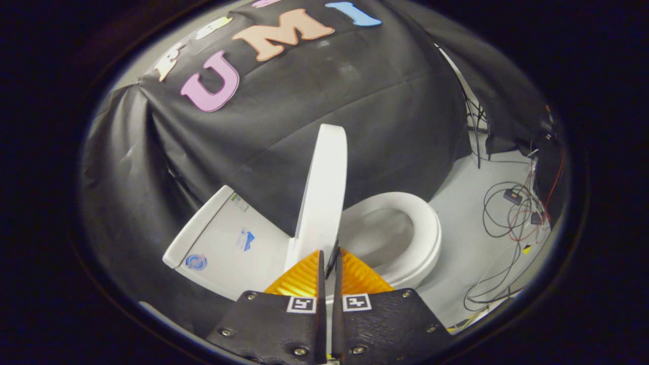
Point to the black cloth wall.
<315, 101>
